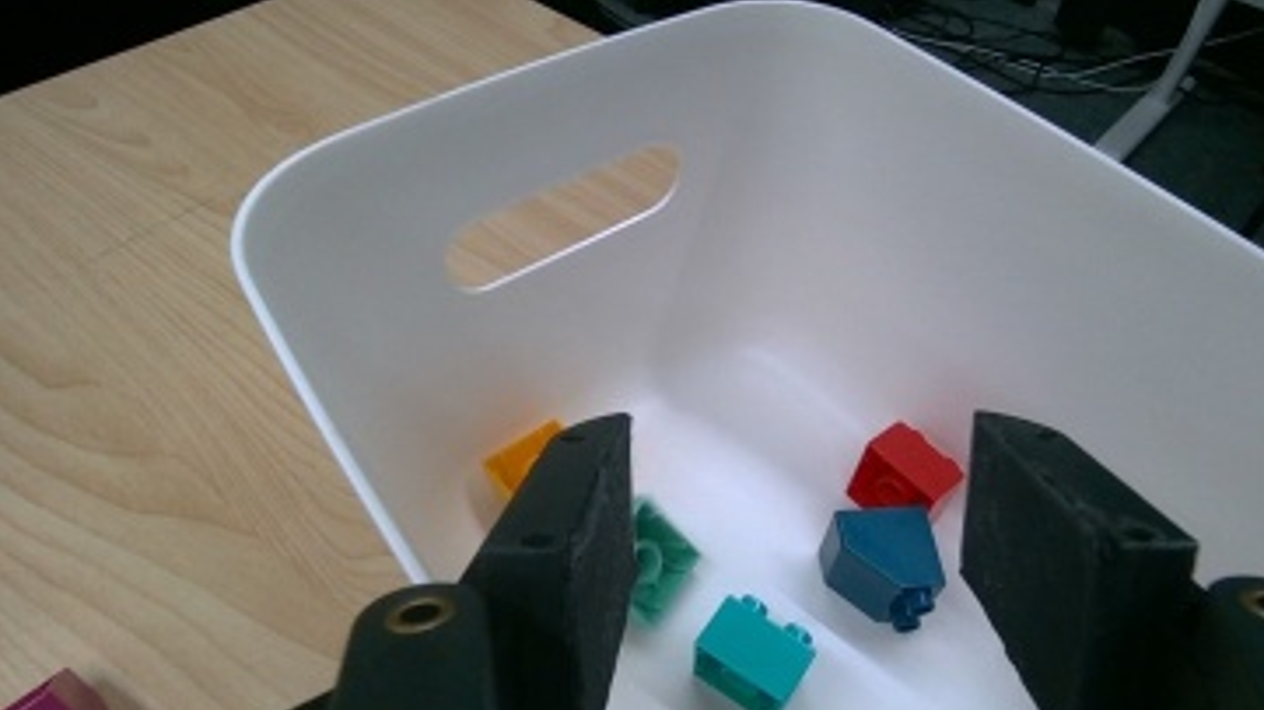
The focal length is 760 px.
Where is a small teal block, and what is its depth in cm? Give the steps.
Location: (758, 652)
Edges: (707, 624), (797, 685)
Apparent size = √((797 − 707)² + (685 − 624)²) = 109 px
Actual size ≈ 3.1 cm
Distance from the camera = focal length × actual size / apparent size = 760 × 3.1 / 109 = 21.6 cm
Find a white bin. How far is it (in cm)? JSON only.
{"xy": [901, 260], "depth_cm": 24.7}
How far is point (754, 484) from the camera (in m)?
0.290
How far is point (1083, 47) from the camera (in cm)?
177.9
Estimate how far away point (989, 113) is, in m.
0.200
